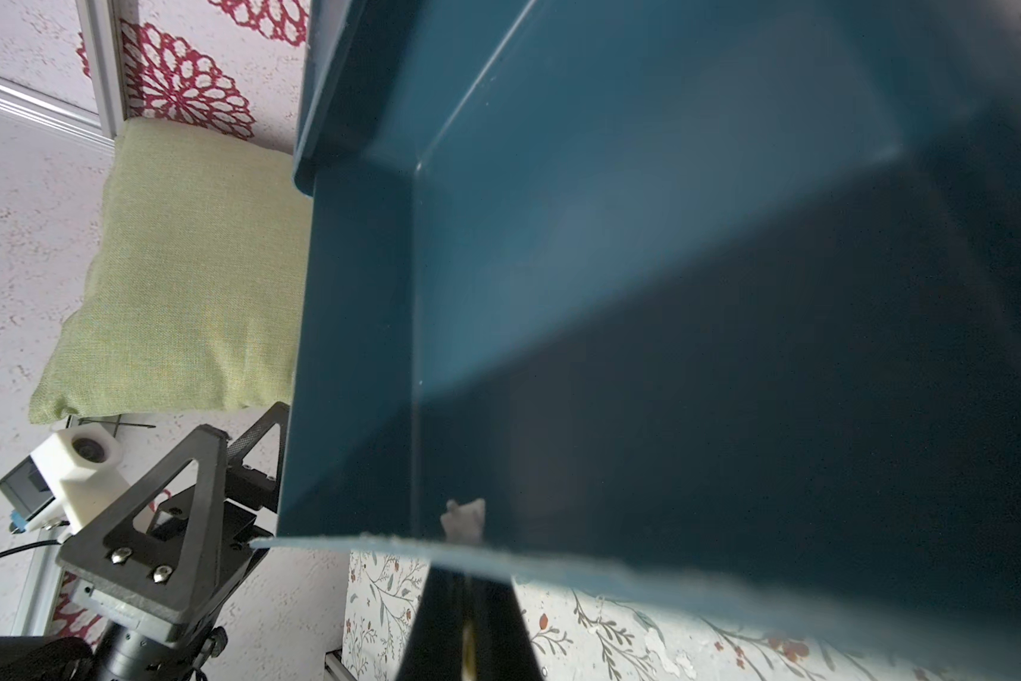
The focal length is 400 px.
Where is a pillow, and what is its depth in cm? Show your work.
Pixel: (180, 336)
Endpoints: (159, 411), (191, 127)
Apparent span = sqrt((191 - 159)^2 + (411 - 127)^2) = 286 px
True span: about 37.4 cm
Distance from the camera = focal length * true span / apparent span = 400 * 37.4 / 286 = 52.3 cm
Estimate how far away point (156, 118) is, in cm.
61.9
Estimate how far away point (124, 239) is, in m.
0.481
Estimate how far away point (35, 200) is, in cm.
57.4
